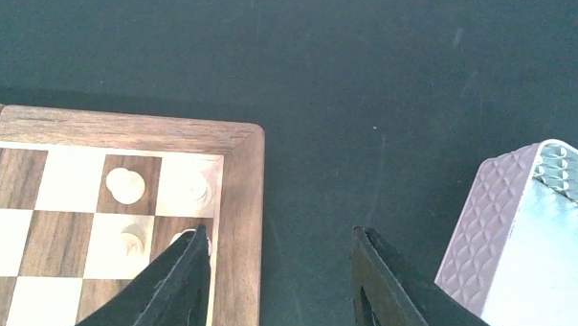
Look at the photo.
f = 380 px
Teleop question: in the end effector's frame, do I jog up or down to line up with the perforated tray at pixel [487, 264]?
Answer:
It's down in the gripper's frame.
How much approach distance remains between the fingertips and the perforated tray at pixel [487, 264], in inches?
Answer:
Around 3 in forward.
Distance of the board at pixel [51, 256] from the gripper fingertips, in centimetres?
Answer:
Roughly 14 cm.
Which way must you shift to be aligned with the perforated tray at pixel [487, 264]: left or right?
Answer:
right
